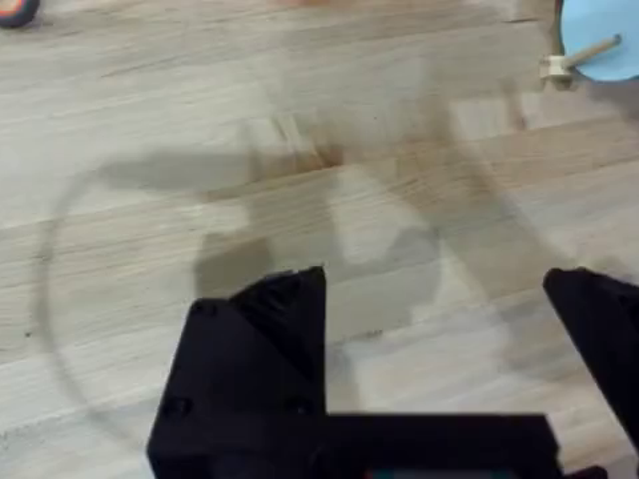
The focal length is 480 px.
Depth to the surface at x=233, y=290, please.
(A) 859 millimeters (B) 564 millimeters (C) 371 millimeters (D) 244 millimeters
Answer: (C)
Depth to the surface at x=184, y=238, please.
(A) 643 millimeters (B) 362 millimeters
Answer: (B)
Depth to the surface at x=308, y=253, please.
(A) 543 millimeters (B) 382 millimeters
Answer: (B)
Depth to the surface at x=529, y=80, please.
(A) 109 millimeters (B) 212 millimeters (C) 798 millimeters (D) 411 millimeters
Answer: (D)
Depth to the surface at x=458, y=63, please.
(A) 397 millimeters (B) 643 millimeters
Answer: (A)
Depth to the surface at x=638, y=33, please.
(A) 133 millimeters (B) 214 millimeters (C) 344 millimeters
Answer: (C)
